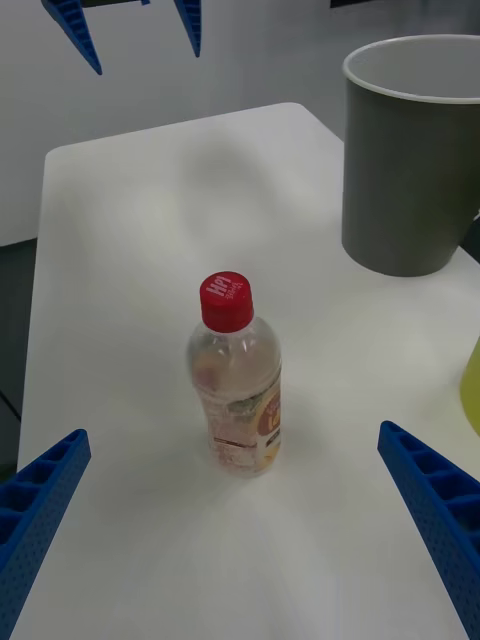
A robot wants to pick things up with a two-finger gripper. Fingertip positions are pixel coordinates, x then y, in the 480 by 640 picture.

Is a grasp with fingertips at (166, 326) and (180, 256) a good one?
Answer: No

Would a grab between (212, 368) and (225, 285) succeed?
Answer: Yes

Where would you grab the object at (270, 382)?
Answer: [[178, 345], [273, 303]]

